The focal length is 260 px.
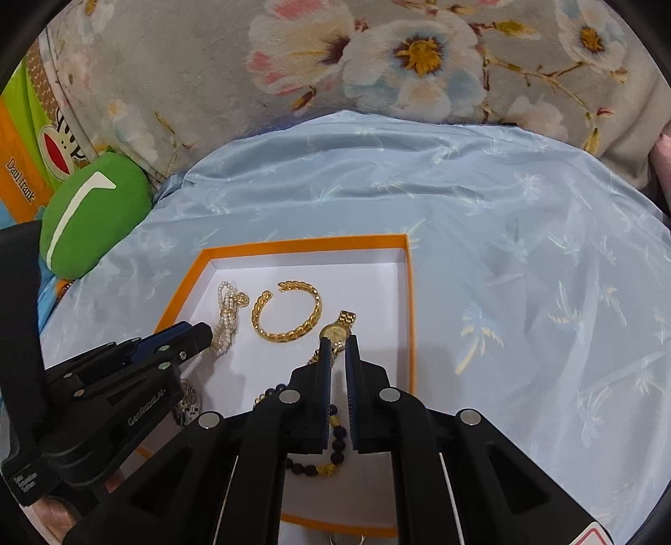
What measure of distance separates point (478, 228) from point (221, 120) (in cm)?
45.4

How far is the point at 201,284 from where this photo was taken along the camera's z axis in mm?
246

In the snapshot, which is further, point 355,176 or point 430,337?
point 355,176

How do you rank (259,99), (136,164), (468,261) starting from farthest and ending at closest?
1. (136,164)
2. (259,99)
3. (468,261)

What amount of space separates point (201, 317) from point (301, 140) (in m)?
0.264

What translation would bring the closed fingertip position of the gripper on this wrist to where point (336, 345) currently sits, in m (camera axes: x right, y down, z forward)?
(-0.002, 0.007, 0.048)

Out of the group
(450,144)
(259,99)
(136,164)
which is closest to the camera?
(450,144)

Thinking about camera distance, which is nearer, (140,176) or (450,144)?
(450,144)

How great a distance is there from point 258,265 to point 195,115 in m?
0.365

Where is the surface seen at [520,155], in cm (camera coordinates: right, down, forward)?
(25.2, -17.4, 25.9)

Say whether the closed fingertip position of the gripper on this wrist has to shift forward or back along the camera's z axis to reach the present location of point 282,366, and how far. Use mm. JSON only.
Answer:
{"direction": "forward", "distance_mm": 50}

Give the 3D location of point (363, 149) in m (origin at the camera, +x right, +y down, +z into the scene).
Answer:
(0.034, -0.176, 0.310)

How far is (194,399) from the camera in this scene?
161mm

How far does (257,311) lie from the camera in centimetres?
21.5

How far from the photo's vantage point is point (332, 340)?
17.9cm

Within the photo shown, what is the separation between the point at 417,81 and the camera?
0.286 m

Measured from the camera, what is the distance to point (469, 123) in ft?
1.092

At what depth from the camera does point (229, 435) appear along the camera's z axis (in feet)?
0.209

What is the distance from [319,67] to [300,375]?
40.6cm

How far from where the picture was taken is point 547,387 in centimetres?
12.0

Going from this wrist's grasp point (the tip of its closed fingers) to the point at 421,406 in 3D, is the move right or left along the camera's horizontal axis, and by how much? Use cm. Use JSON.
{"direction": "right", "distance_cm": 2.5}

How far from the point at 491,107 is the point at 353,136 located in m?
0.247

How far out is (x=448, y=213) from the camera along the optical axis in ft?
0.830

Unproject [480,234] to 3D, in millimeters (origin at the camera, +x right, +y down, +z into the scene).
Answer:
(140, -46, 224)

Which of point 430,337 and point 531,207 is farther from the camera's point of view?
point 531,207

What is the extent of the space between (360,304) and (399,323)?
0.035m

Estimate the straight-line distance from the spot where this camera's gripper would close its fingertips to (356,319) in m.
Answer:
0.067
